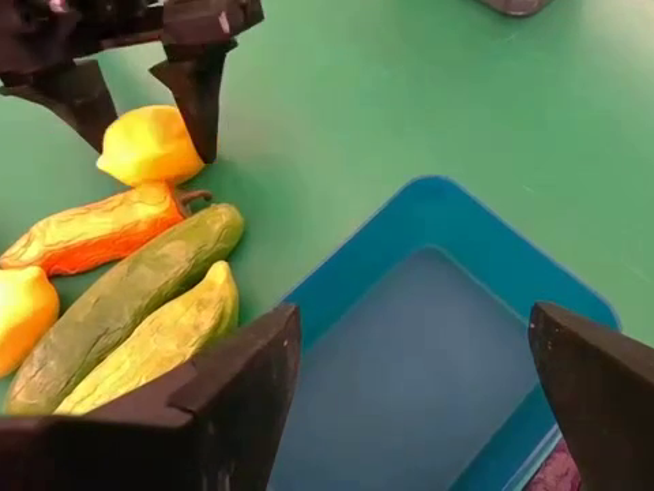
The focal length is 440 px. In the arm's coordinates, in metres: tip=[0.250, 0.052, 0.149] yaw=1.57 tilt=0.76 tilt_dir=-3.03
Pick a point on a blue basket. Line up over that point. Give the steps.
Blue basket: pixel (421, 314)
Spot straight below the gripper: (429, 381)
Offset right in the image ≈ -0.003 m
Offset up in the image ≈ 0.041 m
Image right, in the arm's axes = (cos(yaw), sin(yaw)) = (cos(1.57), sin(1.57)) = (0.001, 1.000)
Image up, in the arm's axes = (-sin(yaw), cos(yaw)) = (-1.000, 0.001)
Move = offset right × image right + offset up × image up = -0.003 × (0.001, 1.000) + 0.041 × (-1.000, 0.001) = (-0.041, -0.003) m
New position = tip + move = (0.250, 0.052) + (-0.041, -0.003) = (0.209, 0.049) m
Length of the move = √((-0.041)² + (-0.003)²) = 0.041 m
Lined up to begin with (within 0.02 m)? 0.041 ≥ 0.02, so no
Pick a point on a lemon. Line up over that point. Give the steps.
Lemon: pixel (150, 145)
Spot straight below the gripper: (429, 381)
Offset right in the image ≈ -0.177 m
Offset up in the image ≈ 0.149 m
Image right, in the arm's axes = (cos(yaw), sin(yaw)) = (cos(1.57), sin(1.57)) = (0.001, 1.000)
Image up, in the arm's axes = (-sin(yaw), cos(yaw)) = (-1.000, 0.001)
Move = offset right × image right + offset up × image up = -0.177 × (0.001, 1.000) + 0.149 × (-1.000, 0.001) = (-0.149, -0.177) m
New position = tip + move = (0.250, 0.052) + (-0.149, -0.177) = (0.101, -0.125) m
Length of the move = √((-0.149)² + (-0.177)²) = 0.231 m
Lined up to begin with (within 0.02 m)? 0.231 ≥ 0.02, so no
